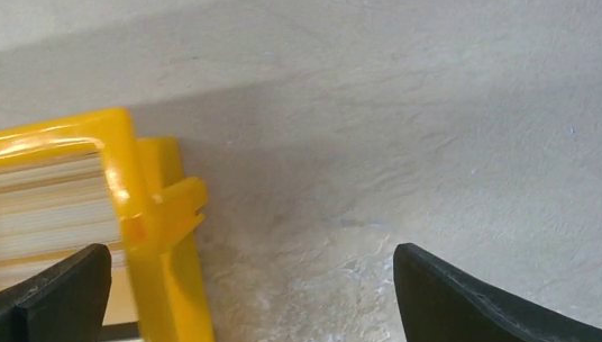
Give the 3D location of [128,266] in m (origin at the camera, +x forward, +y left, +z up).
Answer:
(0.134, 0.049, -0.027)

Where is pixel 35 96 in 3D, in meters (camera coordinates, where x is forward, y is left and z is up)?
(0.210, 0.119, 0.034)

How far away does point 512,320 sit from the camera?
0.090 meters

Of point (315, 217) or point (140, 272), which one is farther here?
point (315, 217)

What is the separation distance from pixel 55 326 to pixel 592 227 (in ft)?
0.671

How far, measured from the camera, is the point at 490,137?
207 millimetres

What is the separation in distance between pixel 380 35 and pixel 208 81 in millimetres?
73

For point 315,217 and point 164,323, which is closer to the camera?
point 164,323

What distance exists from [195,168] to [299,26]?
2.89 inches

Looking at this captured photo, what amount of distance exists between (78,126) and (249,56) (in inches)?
3.62

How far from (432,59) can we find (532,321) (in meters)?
0.136

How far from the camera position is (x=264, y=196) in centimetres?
21.1

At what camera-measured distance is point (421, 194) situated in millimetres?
210

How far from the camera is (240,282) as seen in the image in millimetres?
215

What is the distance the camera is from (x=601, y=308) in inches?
8.36

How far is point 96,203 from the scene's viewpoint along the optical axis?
0.655 feet

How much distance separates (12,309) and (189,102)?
0.134m

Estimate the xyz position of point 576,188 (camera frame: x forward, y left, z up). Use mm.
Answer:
(208, -111, -7)

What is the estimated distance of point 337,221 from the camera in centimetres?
21.1

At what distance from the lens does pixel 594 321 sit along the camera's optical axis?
0.213m
